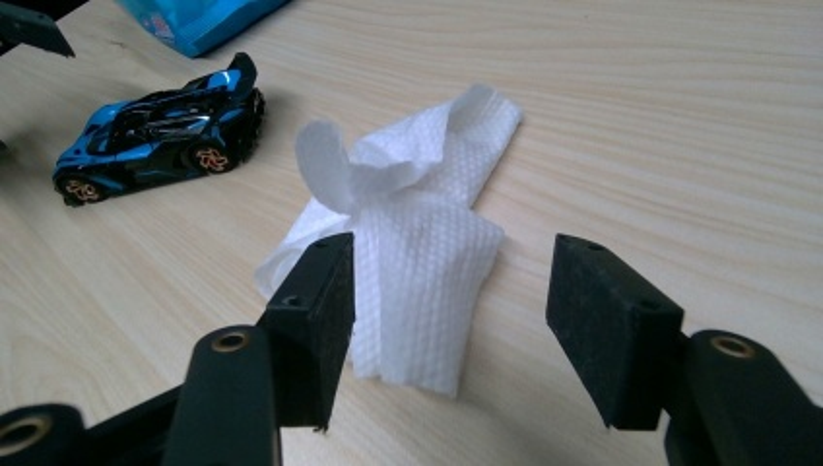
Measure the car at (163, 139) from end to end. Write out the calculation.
Real span: about 13.1 cm
Endpoints: (55, 183), (262, 100)
Apparent span = sqrt((262 - 55)^2 + (183 - 100)^2) = 223 px
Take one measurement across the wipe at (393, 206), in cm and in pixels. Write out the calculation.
Real span: about 10.9 cm
Endpoints: (349, 354), (422, 111)
Apparent span = sqrt((422 - 349)^2 + (354 - 111)^2) = 254 px
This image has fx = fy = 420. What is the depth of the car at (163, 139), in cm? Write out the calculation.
Distance = focal length * real span / apparent span = 420 * 13.1 / 223 = 24.7 cm
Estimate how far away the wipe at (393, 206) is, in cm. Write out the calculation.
Distance = focal length * real span / apparent span = 420 * 10.9 / 254 = 18.0 cm
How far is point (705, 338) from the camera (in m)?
0.067
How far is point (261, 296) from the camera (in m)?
0.187
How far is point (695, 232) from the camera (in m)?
0.153
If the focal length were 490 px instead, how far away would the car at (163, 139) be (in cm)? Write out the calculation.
Distance = focal length * real span / apparent span = 490 * 13.1 / 223 = 28.8 cm
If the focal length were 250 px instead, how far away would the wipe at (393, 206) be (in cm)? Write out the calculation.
Distance = focal length * real span / apparent span = 250 * 10.9 / 254 = 10.7 cm
